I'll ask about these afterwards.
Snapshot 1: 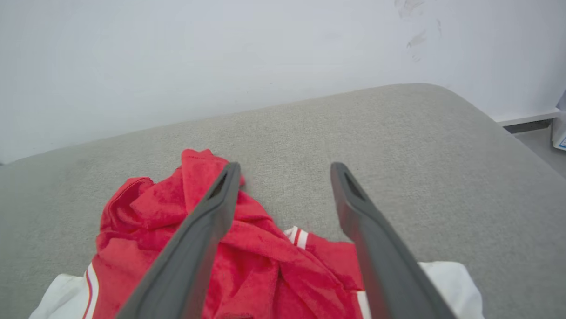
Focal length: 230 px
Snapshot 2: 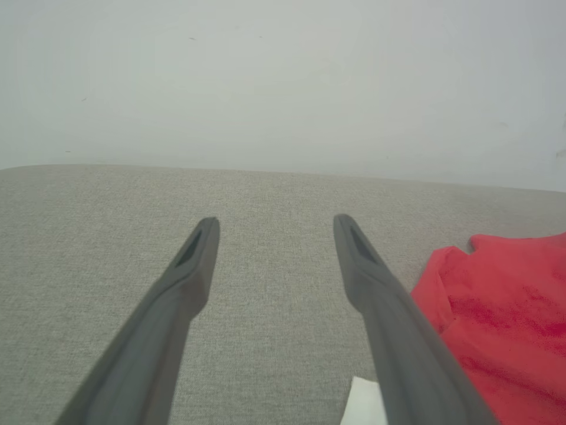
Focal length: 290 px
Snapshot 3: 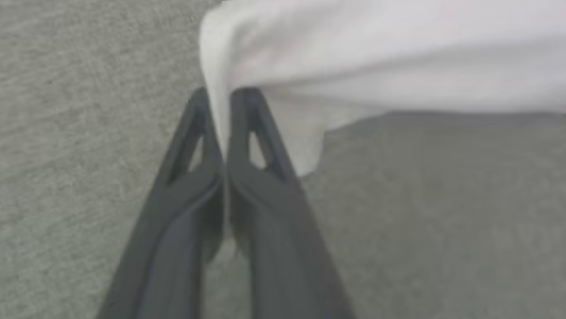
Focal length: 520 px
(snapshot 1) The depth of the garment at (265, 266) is 186mm.
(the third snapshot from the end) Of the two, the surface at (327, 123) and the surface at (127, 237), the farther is the surface at (327, 123).
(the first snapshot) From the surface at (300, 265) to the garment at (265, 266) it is 31mm.
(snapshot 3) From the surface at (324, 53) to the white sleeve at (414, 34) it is 24mm.
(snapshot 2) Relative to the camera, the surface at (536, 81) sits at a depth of 546mm.
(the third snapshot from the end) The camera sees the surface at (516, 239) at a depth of 196mm.
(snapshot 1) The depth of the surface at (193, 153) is 309mm.
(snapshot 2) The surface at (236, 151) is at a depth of 602mm.
